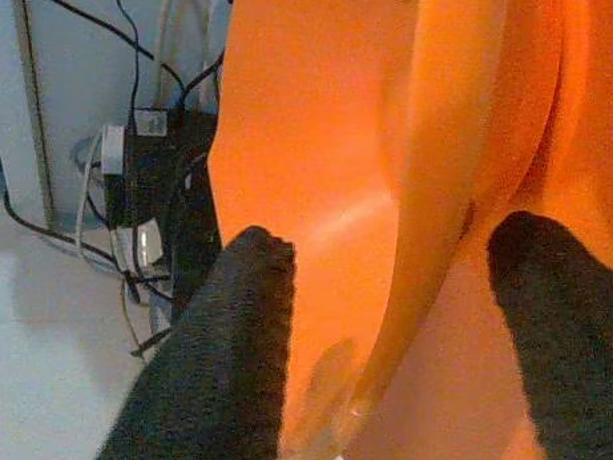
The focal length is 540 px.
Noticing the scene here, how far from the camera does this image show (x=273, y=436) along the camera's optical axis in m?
0.076

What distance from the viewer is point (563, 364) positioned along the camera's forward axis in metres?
0.071

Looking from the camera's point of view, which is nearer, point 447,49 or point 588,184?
point 447,49

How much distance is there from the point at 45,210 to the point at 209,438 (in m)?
0.663

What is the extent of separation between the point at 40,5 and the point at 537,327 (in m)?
0.522

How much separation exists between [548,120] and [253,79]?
14.5cm

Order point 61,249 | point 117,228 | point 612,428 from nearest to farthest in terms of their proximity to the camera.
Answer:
point 612,428 < point 117,228 < point 61,249

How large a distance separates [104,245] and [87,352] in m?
0.129

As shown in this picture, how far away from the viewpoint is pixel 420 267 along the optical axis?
3.15 inches

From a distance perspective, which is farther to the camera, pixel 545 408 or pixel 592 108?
pixel 592 108

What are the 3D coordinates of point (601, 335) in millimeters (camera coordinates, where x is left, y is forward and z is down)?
(-38, 67, 14)

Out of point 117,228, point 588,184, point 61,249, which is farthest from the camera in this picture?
point 61,249

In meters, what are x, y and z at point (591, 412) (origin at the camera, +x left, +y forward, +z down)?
(-0.035, 0.064, 0.023)

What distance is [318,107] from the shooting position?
0.226m

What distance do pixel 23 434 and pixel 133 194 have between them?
0.255 m

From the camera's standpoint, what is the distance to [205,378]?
0.223 feet

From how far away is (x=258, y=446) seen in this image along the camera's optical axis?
7.1 centimetres

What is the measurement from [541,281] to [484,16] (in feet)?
0.138

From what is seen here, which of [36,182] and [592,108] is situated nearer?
[592,108]

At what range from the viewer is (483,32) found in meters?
0.061

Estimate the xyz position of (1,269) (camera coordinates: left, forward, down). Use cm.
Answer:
(34.1, 63.5, 4.4)

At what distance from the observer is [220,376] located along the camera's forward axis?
68mm

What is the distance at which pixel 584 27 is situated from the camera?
104 millimetres
